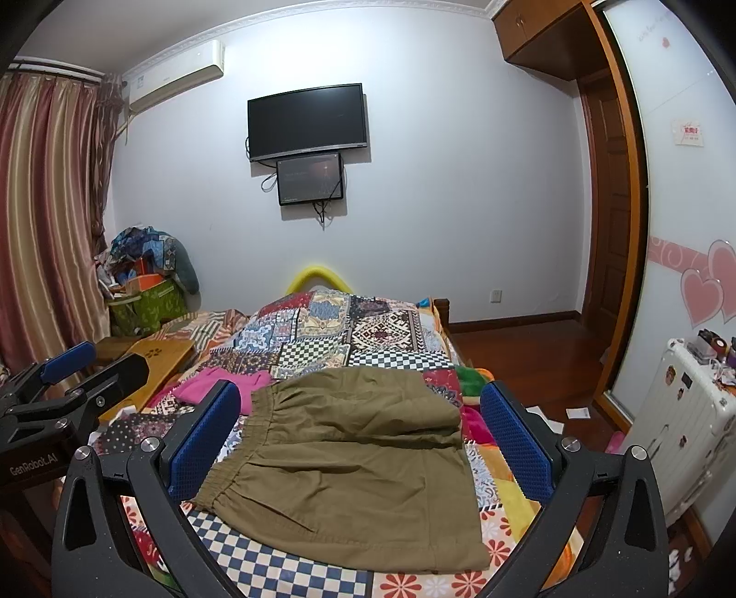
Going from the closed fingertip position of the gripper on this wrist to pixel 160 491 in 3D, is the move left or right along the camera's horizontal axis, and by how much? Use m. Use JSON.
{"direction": "left", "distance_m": 0.049}

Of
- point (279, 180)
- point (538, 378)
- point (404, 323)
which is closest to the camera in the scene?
point (404, 323)

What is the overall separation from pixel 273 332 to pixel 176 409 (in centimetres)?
41.8

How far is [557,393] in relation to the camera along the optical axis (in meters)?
1.18

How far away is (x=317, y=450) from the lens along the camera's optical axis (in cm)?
38.1

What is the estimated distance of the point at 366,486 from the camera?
327 mm

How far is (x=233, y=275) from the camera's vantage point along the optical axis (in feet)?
5.94

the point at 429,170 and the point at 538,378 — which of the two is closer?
the point at 538,378

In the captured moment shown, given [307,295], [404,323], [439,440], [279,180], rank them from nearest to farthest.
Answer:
[439,440], [404,323], [307,295], [279,180]

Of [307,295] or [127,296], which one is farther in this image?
[127,296]

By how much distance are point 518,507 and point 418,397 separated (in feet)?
0.88

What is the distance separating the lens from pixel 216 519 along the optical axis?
24.1 centimetres

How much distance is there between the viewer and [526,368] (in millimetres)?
1438

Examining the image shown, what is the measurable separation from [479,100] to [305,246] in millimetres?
1550

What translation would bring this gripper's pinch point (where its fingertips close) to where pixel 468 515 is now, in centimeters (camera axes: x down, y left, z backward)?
(23.3, -13.8, -14.1)

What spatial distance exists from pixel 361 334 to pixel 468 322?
4.539 ft

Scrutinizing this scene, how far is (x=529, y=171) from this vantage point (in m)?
1.56

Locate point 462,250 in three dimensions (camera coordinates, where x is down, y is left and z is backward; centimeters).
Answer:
(-36.7, -68.2, -177.8)

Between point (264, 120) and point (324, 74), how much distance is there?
0.49 metres

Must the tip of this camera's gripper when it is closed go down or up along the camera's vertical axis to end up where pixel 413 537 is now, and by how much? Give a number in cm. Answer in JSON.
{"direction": "down", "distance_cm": 23.4}

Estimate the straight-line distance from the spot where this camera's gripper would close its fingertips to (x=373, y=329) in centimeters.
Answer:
70.2

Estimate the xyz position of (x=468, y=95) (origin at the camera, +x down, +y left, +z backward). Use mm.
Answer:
(-1381, -717, -1394)

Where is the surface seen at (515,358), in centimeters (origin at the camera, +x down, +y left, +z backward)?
(32.7, -96.8, -155.5)

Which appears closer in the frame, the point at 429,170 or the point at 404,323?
the point at 404,323

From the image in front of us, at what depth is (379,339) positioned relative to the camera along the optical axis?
78.6 centimetres

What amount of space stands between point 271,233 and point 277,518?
1.70 metres

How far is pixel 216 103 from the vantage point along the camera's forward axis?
1387 mm
